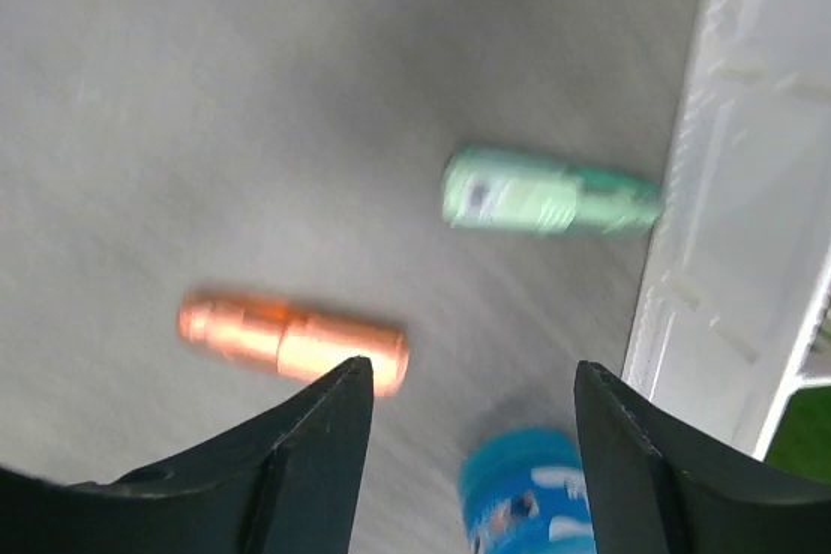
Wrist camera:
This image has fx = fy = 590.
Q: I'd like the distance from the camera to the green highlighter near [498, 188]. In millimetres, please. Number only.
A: 206
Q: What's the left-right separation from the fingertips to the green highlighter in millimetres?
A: right: 8
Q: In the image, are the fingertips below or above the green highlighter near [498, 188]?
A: below
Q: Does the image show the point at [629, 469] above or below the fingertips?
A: below
